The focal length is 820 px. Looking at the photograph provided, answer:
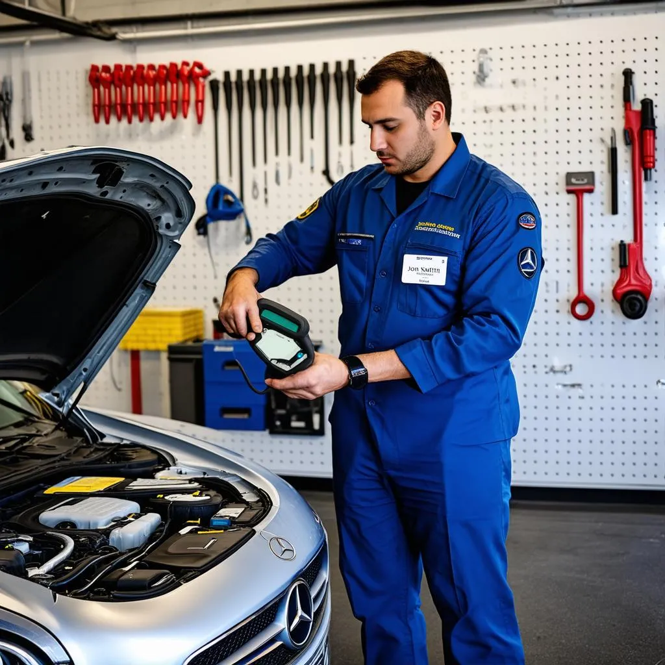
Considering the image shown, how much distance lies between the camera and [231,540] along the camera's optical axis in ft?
5.32

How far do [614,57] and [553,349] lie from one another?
1.41 metres

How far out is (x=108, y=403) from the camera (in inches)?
186

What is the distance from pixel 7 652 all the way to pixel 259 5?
366cm

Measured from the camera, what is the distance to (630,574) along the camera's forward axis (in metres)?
3.29

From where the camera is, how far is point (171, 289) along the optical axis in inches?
177

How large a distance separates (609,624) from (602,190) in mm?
2059

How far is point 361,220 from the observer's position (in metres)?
2.15

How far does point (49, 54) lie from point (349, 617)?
3.40 meters

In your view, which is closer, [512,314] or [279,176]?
[512,314]

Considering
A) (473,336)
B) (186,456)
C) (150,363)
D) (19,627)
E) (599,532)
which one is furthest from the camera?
(150,363)

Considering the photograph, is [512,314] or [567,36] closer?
[512,314]

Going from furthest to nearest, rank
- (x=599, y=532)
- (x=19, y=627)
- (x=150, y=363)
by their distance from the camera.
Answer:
(x=150, y=363) > (x=599, y=532) > (x=19, y=627)

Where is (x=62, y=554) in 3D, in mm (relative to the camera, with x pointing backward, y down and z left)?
(-1532, 413, 502)

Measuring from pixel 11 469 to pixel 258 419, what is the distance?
226 cm

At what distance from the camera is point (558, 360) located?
4.09 m

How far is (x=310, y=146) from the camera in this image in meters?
4.24

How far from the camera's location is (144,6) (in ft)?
14.3

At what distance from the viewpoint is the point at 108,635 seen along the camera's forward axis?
4.22 ft

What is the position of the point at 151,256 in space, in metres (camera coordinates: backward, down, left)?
(-2.09, -0.19, 0.46)

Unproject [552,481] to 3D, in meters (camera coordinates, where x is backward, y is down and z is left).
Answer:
(-4.15, 0.75, -1.11)

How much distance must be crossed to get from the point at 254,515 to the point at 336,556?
179 cm

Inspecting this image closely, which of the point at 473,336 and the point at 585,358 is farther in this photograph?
the point at 585,358
